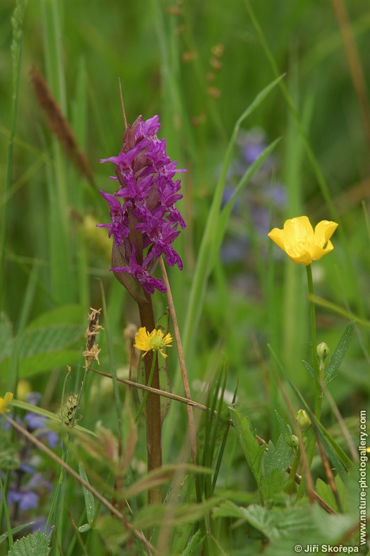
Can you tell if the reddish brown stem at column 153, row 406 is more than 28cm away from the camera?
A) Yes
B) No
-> A)
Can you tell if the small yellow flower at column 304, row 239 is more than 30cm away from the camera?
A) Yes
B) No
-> A)
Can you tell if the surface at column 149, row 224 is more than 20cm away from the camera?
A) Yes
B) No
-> A)
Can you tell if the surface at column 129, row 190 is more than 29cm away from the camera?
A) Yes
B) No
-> A)
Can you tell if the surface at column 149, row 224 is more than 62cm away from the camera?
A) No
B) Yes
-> A)
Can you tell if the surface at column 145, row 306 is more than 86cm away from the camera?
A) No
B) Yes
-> A)
